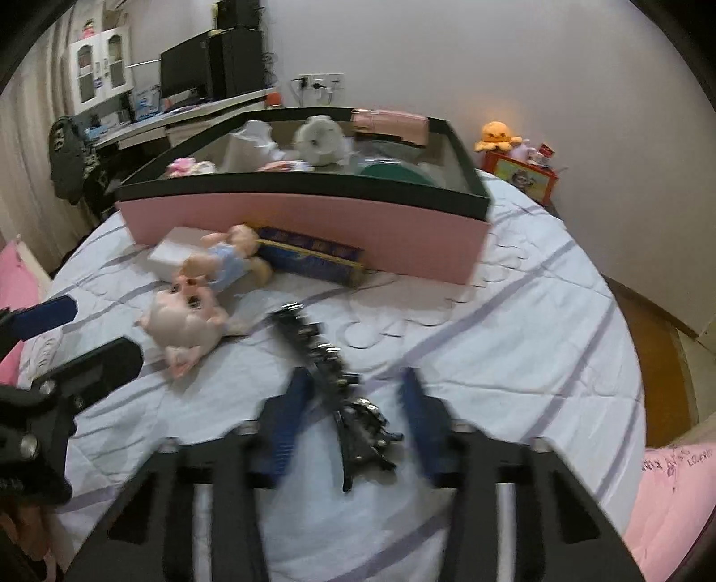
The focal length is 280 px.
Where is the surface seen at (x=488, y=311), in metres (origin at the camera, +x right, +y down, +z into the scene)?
(0.079, 0.002, 0.148)

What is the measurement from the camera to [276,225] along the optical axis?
156 millimetres

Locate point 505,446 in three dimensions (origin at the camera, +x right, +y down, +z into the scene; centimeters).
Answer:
(4.7, 4.3, 6.9)

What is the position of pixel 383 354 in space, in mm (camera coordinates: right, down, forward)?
(15, 22, 130)

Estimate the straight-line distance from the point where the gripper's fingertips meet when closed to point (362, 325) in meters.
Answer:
0.030

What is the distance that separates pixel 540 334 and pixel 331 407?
12.6cm

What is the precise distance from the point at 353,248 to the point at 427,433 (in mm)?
109

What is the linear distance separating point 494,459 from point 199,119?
52.27 inches

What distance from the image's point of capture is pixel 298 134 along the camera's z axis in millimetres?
239

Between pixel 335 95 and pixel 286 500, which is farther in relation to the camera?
pixel 335 95

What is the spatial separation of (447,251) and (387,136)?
93mm

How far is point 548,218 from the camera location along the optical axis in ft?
0.759

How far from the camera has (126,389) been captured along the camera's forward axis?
10.5 centimetres

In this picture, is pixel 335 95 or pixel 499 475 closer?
pixel 499 475

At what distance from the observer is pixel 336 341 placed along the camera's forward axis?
0.443 feet

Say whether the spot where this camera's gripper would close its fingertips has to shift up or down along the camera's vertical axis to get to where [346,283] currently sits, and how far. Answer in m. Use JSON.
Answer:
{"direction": "up", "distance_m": 0.051}

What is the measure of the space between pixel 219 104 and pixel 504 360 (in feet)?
4.173

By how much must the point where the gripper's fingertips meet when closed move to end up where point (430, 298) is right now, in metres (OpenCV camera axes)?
(0.043, -0.042, 0.024)

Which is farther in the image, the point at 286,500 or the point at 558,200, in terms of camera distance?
the point at 558,200

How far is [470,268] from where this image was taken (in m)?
0.153

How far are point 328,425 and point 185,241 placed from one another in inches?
5.70

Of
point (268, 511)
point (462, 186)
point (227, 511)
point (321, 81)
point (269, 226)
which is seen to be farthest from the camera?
point (321, 81)

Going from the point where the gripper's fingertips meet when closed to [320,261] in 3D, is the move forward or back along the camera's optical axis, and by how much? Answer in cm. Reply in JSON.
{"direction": "forward", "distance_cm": 2.4}

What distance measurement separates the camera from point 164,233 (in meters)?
0.176

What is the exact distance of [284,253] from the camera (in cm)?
15.3

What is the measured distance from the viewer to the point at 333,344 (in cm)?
13.3

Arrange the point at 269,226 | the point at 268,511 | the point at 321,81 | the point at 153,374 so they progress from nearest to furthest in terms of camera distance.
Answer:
the point at 268,511 < the point at 153,374 < the point at 269,226 < the point at 321,81
